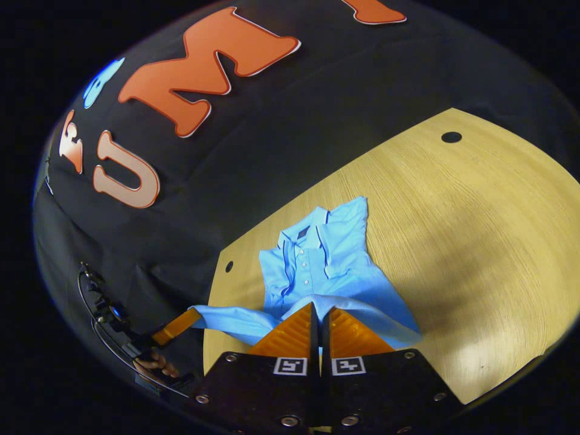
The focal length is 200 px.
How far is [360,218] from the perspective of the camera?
0.357 metres

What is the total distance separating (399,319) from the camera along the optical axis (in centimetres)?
18.7

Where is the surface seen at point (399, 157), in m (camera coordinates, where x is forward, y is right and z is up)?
(0.391, 0.258, 0.168)

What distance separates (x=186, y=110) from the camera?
330mm

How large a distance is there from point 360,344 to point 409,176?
374 mm

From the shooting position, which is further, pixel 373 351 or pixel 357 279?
pixel 357 279

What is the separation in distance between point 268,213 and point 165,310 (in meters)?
0.725

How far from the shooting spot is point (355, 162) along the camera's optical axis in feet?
1.682

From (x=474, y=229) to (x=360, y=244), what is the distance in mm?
194

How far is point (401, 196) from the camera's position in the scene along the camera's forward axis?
1.061 ft

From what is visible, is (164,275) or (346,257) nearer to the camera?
(346,257)

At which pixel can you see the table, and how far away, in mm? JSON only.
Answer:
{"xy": [472, 229], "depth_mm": 182}

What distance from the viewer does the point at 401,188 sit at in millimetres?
336

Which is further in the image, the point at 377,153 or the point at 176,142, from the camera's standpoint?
the point at 377,153

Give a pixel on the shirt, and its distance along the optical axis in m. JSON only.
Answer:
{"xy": [315, 260], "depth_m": 0.385}

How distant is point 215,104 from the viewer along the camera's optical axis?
1.104 feet

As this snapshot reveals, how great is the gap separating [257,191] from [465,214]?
53.4 cm

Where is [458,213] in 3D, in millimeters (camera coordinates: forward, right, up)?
(213, 253, 9)

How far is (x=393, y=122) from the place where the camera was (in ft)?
1.332
